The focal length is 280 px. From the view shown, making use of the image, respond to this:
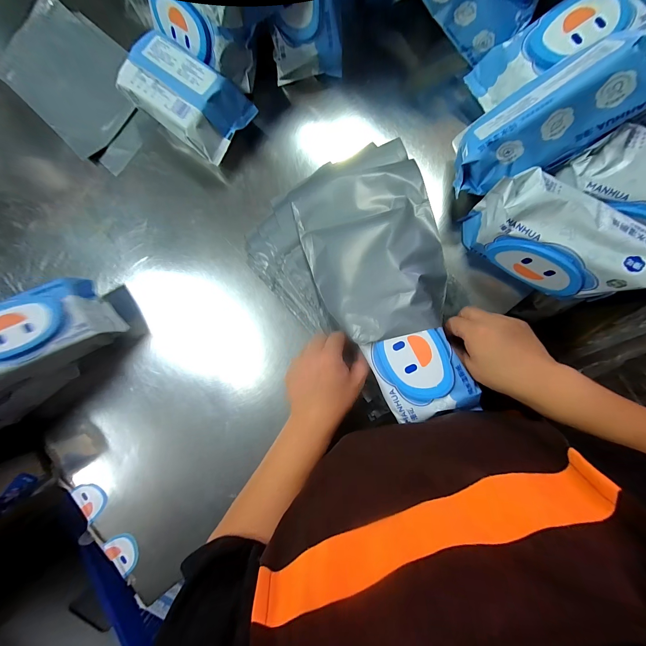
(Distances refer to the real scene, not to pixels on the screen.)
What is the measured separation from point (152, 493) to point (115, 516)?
2.77 inches

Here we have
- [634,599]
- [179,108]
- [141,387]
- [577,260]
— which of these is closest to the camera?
[634,599]

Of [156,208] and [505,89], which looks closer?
[505,89]

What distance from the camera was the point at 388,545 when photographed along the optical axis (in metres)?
0.19

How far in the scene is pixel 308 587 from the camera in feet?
0.62

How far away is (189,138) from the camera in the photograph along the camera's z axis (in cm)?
40.3

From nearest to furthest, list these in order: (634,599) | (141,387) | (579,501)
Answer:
(634,599) < (579,501) < (141,387)

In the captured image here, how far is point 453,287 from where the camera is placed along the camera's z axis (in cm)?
37.6

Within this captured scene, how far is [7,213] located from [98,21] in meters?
0.39

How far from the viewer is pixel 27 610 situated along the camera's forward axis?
0.89 metres

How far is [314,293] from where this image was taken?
0.41m

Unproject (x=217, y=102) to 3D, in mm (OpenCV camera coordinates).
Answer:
(-152, -317, 400)

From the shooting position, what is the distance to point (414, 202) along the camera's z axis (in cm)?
36.4

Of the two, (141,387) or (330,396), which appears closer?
(330,396)

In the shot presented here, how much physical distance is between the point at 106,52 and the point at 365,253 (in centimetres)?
61.9

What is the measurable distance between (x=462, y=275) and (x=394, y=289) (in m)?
0.13

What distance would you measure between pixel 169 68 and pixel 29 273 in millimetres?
433

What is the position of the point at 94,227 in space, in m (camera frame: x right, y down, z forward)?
(-0.402, -0.167, 0.489)

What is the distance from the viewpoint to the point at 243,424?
446 millimetres

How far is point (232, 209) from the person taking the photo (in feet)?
1.50

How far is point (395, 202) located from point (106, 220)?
1.606ft

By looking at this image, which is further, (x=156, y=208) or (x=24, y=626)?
(x=24, y=626)

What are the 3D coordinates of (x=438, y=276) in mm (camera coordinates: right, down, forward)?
(141, -58, 342)
